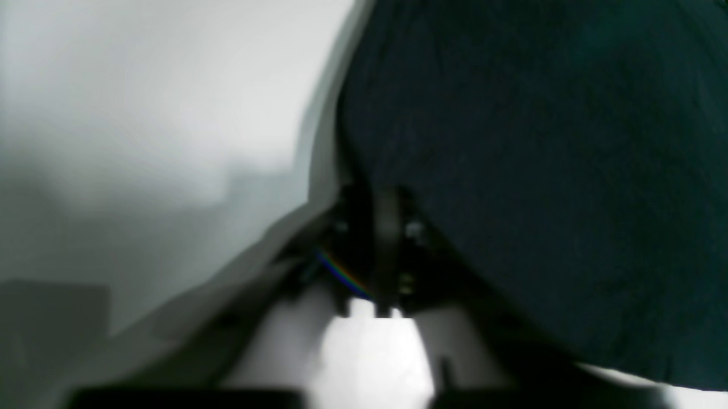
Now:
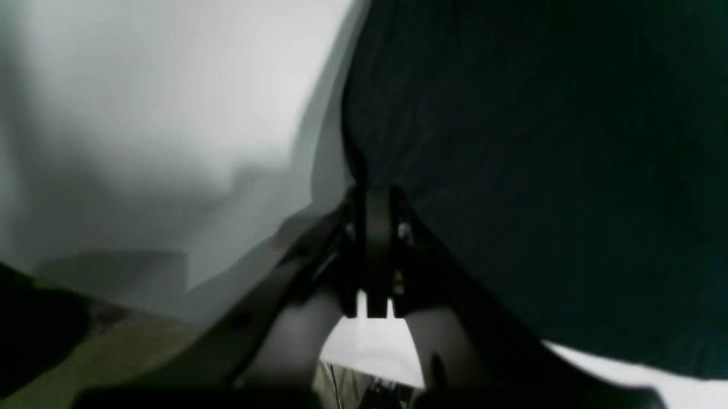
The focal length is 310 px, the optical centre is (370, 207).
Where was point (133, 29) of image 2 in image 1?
out of view
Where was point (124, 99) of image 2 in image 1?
out of view
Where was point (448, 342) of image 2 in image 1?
on the gripper
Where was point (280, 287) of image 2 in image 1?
on the gripper
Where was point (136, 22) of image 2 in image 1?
out of view
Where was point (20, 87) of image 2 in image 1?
out of view
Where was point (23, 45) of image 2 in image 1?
out of view
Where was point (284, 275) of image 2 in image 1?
on the gripper
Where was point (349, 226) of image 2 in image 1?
on the gripper
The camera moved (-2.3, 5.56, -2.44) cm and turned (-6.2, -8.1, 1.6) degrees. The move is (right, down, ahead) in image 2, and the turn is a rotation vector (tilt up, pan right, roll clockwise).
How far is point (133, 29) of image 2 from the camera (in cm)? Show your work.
In image 1: out of view, so can't triangulate
Estimated depth ≈ 11.9 cm
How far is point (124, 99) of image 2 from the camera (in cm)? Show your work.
In image 1: out of view, so can't triangulate
Estimated depth ≈ 12.2 cm
